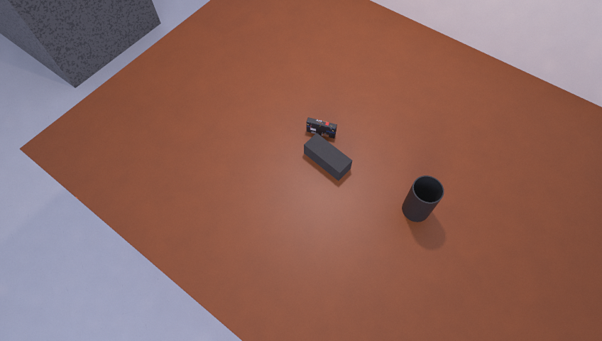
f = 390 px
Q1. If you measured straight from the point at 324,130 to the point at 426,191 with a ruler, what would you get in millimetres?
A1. 289

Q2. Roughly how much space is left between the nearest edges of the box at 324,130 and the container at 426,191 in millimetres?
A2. 235

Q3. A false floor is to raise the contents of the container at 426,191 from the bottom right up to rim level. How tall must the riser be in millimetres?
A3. 102

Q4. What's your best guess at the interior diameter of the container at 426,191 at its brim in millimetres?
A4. 60

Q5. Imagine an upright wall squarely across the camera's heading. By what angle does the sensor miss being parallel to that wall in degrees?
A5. 61

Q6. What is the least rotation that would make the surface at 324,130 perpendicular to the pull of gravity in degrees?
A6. 89

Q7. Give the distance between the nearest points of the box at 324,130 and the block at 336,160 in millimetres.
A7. 23

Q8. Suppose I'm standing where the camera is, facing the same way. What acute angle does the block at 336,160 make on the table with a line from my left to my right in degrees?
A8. 43

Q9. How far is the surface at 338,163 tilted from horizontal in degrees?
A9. 0

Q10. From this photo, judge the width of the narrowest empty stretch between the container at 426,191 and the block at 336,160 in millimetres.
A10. 148

